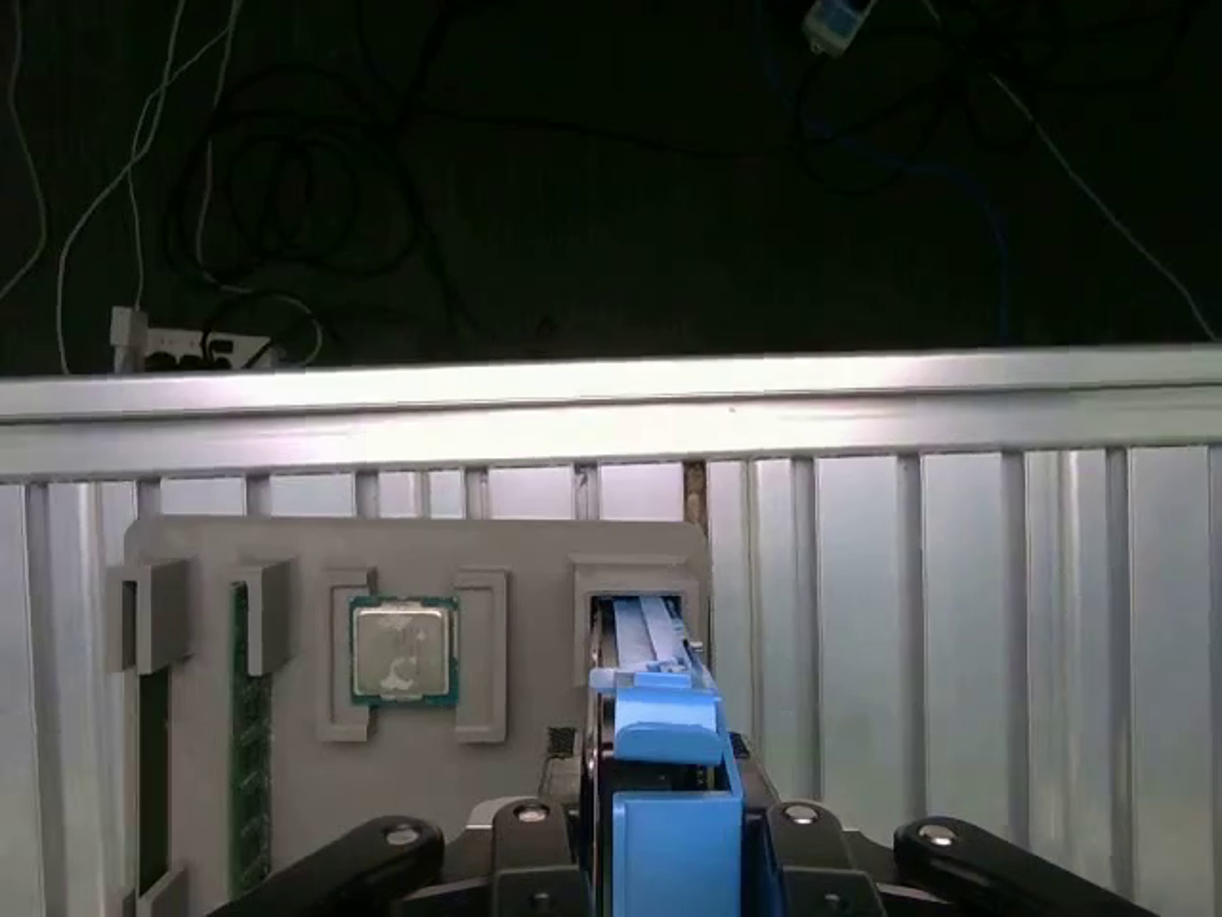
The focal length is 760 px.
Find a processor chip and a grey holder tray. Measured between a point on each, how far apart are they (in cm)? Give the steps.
Processor chip: pixel (401, 650), depth ≈ 25.6 cm
Grey holder tray: pixel (516, 545), depth ≈ 26.9 cm
Offset in the image plane ≈ 5.1 cm
Depth offset = 26.9 - 25.6 = 1.3 cm
Distance = sqrt(offset in the image plane^2 + depth offset^2) = sqrt(5.1^2 + 1.3^2) = 5.3 cm
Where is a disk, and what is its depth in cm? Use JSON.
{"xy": [650, 627], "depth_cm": 19.4}
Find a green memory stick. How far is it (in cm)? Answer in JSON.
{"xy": [243, 726], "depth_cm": 25.0}
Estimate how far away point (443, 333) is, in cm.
110.9
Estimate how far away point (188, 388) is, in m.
0.273
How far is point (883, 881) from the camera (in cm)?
10.2
